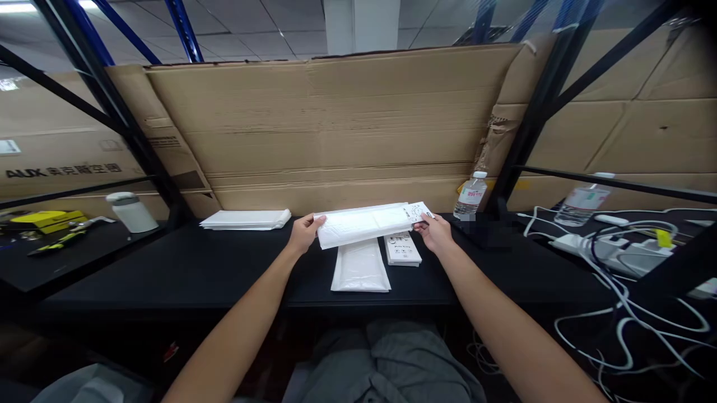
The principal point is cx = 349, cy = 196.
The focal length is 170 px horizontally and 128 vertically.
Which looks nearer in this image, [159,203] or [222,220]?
[222,220]

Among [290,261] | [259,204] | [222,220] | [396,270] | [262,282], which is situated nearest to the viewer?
[262,282]

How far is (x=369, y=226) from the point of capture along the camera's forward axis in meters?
0.402

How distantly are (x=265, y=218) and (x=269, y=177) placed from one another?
7.17 inches

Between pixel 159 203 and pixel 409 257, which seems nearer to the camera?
pixel 409 257

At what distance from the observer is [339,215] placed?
1.325 ft

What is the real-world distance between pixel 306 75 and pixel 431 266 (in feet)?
2.290

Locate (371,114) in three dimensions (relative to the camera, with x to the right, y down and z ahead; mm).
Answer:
(66, -321, 507)

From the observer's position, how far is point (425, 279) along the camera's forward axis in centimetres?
36.3

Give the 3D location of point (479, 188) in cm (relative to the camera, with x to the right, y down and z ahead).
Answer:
(41.0, -3.6, 54.1)

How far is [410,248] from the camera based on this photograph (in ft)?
1.335

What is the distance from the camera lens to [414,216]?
17.33 inches

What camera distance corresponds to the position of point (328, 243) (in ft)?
1.223

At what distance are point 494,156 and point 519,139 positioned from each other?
0.269ft

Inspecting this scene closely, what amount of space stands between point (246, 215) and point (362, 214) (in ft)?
1.337

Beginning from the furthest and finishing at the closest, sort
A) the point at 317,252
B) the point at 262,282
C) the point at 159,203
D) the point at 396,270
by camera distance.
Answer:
the point at 159,203, the point at 317,252, the point at 396,270, the point at 262,282

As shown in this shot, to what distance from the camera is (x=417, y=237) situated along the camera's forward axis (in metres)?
0.452

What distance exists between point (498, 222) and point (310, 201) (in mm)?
669

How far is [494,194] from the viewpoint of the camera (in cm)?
61.2

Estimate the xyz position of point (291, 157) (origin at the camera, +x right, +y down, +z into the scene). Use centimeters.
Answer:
(-18.9, -17.5, 56.8)

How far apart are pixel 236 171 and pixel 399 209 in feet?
1.823

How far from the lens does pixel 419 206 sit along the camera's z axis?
46.1 cm

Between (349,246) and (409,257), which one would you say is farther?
(349,246)
